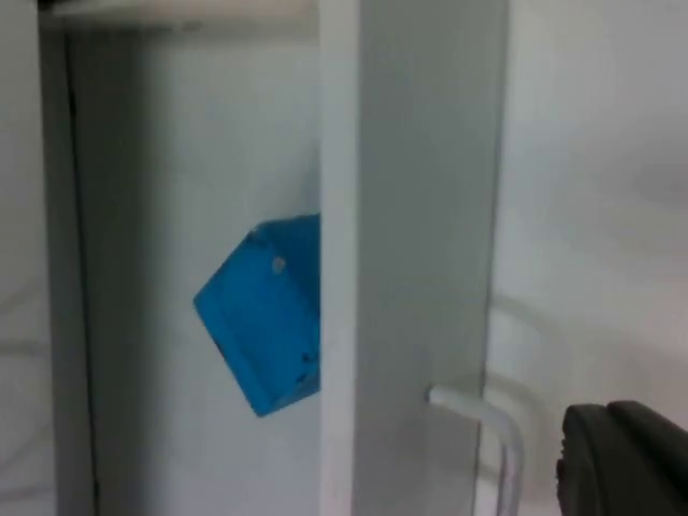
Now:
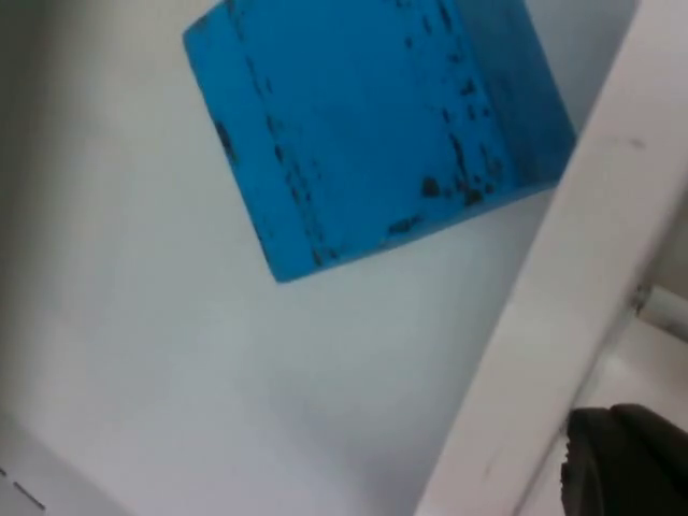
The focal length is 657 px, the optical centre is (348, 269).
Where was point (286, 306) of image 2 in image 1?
[291, 430]
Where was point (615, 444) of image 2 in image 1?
on the gripper
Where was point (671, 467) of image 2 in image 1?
on the gripper
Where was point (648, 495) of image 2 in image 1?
on the gripper
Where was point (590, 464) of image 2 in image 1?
on the gripper
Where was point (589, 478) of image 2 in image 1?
on the gripper
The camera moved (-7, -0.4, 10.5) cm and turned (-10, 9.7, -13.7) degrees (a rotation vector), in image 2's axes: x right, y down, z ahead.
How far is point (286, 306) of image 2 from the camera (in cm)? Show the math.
Match in image 1: (291, 430)
Lens distortion: small
Corrected for the turn = (291, 430) rotated by (10, -9.7, 13.7) degrees = (156, 285)
Shift in x = 156 - 286 = -130 px
Pixels from centre = 156 - 348 = -192 px
Depth = (focal length · move right - pixels from centre · move ahead) / shift = (657 · (-7) - (-192) · 10.5) / (-130) = (-4599 - (-2016)) / (-130) = -2583 / (-130) = 19.9 cm
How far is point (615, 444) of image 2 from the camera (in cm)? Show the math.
Match in image 1: it moves with the camera, so can't triangulate
Depth ≈ 10.0 cm
